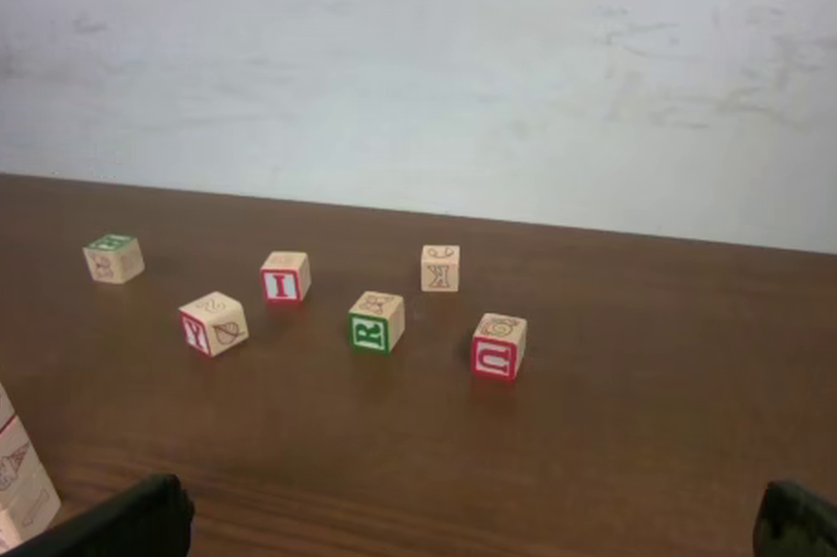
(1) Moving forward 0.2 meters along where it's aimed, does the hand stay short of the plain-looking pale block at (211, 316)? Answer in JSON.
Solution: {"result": true}
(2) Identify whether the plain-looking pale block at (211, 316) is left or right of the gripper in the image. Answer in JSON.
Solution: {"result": "left"}
